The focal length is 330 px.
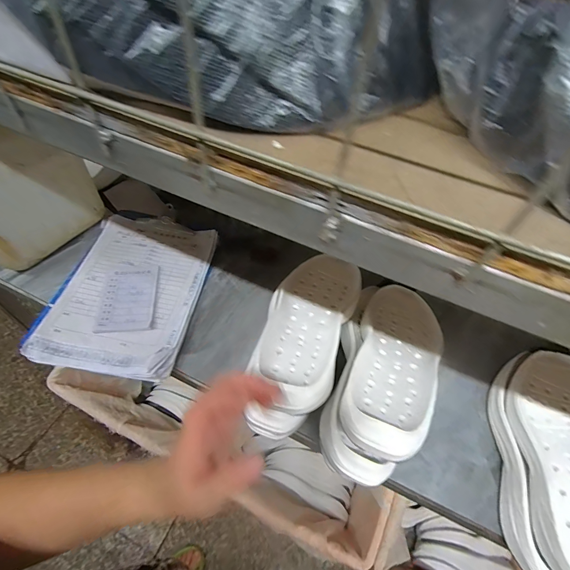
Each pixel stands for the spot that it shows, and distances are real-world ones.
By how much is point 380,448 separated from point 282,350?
146mm

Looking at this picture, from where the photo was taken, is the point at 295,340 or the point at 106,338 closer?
the point at 295,340

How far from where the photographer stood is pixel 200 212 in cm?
71.4

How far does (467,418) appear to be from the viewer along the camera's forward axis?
0.482 metres

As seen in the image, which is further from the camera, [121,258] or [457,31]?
[121,258]

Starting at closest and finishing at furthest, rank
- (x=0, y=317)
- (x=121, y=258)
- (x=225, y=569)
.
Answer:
(x=121, y=258)
(x=225, y=569)
(x=0, y=317)

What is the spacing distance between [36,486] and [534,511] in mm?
518

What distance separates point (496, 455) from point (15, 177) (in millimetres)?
794

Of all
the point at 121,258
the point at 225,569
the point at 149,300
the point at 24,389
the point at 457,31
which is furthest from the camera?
the point at 24,389

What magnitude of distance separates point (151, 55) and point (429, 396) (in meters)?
0.359

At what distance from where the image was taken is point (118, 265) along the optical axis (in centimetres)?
59.6

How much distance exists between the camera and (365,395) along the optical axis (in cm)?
35.1

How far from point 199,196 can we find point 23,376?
1.754 m

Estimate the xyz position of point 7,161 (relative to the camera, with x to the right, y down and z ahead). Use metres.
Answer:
(-0.411, -0.183, 0.490)

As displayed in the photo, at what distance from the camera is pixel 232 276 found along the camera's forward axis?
0.613m

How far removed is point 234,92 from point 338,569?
1.433 m

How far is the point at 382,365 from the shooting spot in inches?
15.55

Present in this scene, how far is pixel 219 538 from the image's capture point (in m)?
1.159

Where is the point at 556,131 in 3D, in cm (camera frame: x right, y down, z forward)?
(10.7, -6.1, 13.1)

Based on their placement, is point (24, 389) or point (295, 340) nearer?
point (295, 340)

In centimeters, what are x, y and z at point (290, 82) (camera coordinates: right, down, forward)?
(0.3, -9.5, 15.4)

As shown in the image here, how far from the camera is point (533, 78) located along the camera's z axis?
0.430ft

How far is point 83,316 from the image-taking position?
1.729 ft
